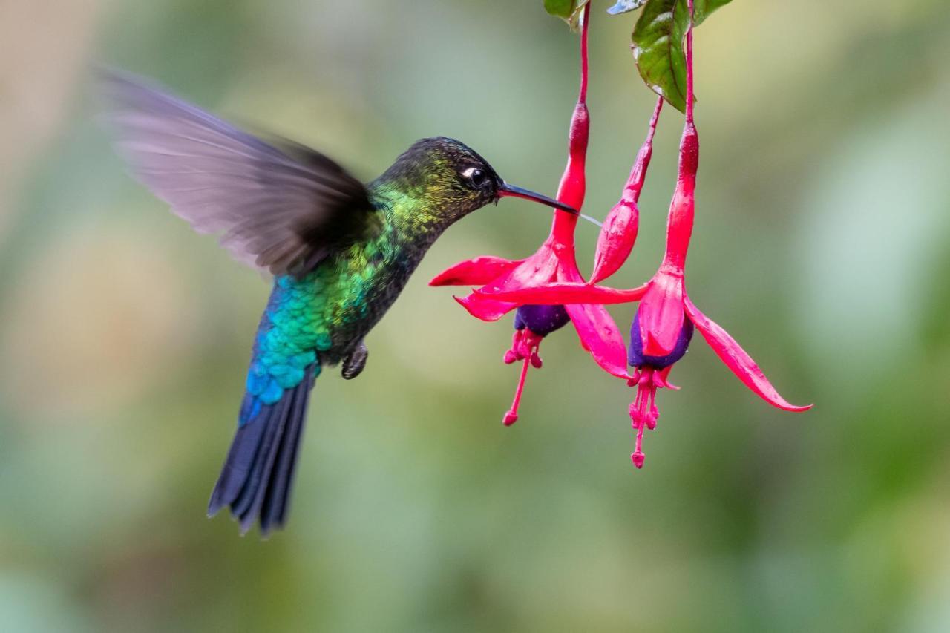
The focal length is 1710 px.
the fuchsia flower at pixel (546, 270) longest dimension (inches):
4
